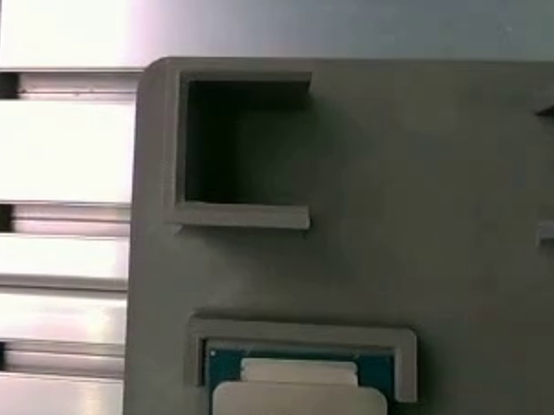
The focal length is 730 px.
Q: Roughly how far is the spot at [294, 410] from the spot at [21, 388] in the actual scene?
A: ~3.1 in
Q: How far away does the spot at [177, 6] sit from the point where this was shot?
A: ~8.1 in
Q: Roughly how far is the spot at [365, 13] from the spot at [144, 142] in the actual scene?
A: ~2.9 in
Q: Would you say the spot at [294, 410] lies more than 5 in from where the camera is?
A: Yes
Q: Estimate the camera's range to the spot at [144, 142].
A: ~8.0 in
